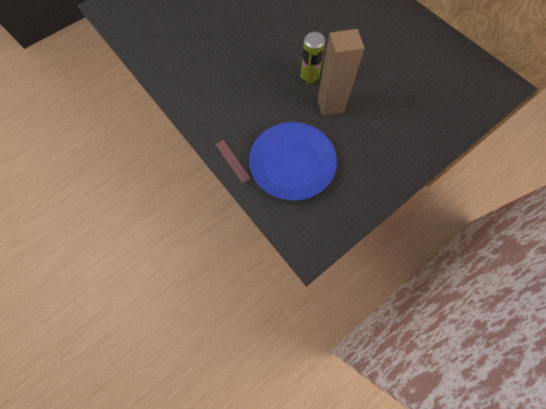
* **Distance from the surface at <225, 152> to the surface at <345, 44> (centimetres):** 37.8 centimetres
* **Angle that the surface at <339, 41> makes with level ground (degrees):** 0 degrees
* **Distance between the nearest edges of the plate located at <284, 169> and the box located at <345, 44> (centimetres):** 5.9 centimetres
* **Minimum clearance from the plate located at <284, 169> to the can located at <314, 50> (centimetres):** 14.9 centimetres
